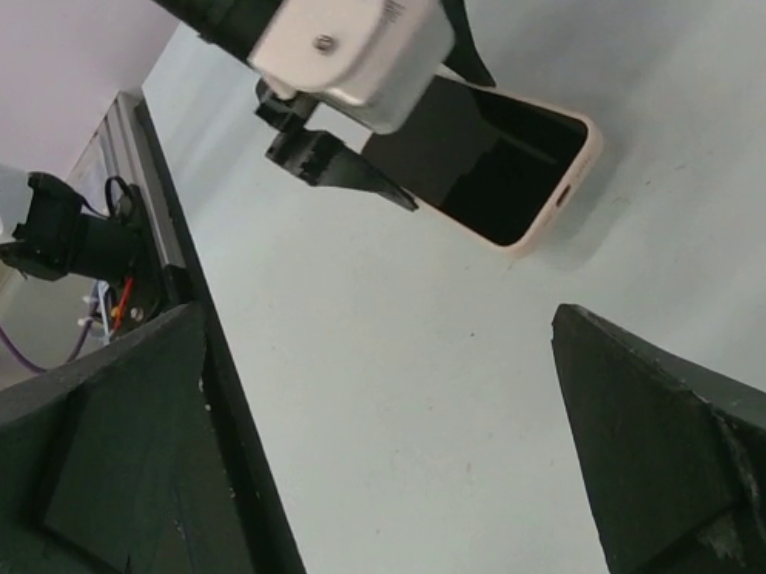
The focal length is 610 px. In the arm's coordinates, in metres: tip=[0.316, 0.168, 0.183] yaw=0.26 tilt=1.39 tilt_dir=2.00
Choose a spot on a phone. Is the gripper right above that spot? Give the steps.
Phone: pixel (484, 156)
Spot straight below the gripper: (632, 405)
Error right in the picture ~ -0.040 m
Error up in the picture ~ 0.126 m
Picture right, in the arm's axes = (cos(yaw), sin(yaw)) = (cos(0.26), sin(0.26)) = (0.966, 0.257)
Picture up, in the arm's axes = (-sin(yaw), cos(yaw)) = (-0.257, 0.966)
Move = error right * picture right + error up * picture up = -0.040 * (0.966, 0.257) + 0.126 * (-0.257, 0.966) = (-0.071, 0.111) m
New position = tip + move = (0.316, 0.168) + (-0.071, 0.111) = (0.245, 0.279) m
Length of the move = sqrt((-0.071)**2 + 0.111**2) = 0.132 m
Lined up (within 0.02 m)? 0.132 >= 0.02, so no
